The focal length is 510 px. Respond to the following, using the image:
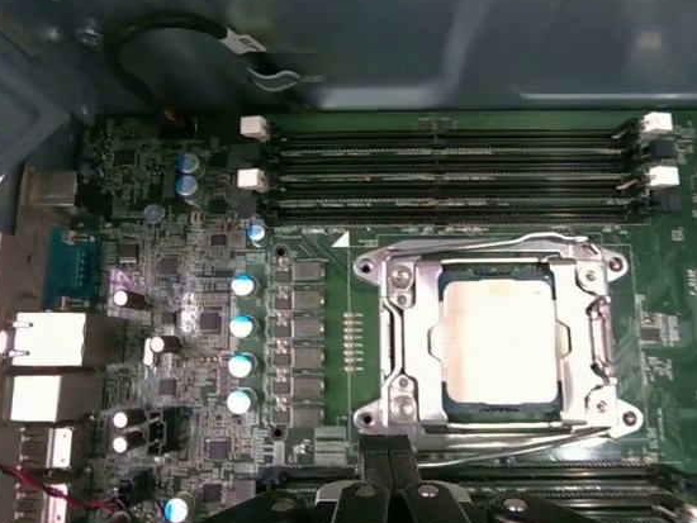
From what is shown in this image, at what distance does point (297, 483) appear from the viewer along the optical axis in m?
0.173

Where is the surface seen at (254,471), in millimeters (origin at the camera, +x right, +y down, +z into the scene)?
(-33, 75, 178)

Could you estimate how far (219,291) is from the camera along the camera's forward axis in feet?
0.618

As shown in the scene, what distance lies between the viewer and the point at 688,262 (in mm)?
187

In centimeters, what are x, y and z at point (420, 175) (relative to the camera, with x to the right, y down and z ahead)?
(2.8, -3.3, 19.4)

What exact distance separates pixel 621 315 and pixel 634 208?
0.132 ft

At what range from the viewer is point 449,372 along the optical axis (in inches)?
6.91

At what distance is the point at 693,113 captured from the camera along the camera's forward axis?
0.197 metres

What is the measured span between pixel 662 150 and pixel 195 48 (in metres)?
0.164

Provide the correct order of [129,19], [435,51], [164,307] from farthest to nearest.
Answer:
[164,307] → [435,51] → [129,19]

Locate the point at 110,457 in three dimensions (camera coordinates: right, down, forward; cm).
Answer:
(-8.5, 7.0, 17.9)

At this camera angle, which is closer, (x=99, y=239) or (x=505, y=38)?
(x=505, y=38)

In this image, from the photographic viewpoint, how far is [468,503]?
0.107 metres

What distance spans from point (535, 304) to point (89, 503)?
6.27 inches

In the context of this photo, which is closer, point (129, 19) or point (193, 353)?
point (129, 19)

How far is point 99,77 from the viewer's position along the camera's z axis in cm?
16.6

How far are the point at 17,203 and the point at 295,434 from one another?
12.3 cm

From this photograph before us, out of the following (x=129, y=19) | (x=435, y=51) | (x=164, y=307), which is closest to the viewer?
(x=129, y=19)

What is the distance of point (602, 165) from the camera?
7.49 inches

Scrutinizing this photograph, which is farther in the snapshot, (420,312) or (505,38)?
(420,312)

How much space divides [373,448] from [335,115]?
0.411 feet

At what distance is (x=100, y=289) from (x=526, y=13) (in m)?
0.174

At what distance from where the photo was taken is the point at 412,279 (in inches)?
7.18
